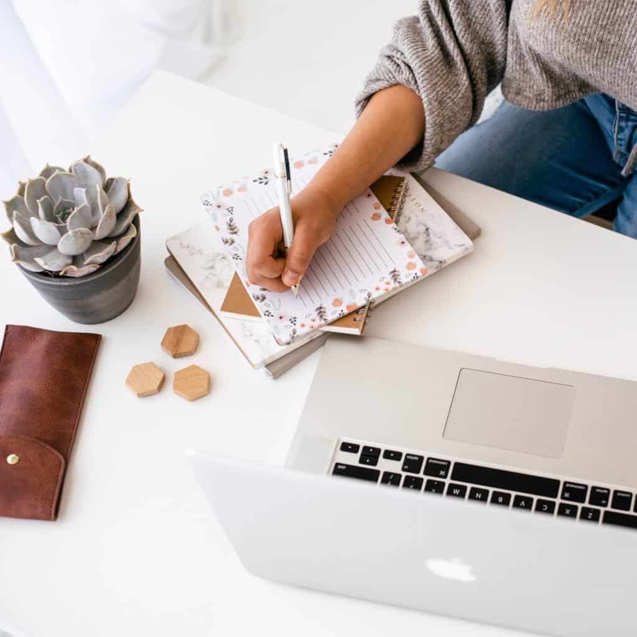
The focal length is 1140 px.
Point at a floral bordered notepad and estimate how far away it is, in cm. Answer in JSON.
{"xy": [333, 264], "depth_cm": 105.0}
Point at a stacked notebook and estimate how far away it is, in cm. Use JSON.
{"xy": [334, 274], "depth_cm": 104.5}
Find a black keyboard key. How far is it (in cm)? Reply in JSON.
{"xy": [506, 480], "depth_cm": 93.9}
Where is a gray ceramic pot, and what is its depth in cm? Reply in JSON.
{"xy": [94, 287], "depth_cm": 100.9}
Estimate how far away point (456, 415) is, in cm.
97.8
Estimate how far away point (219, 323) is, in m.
1.059
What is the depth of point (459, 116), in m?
1.116
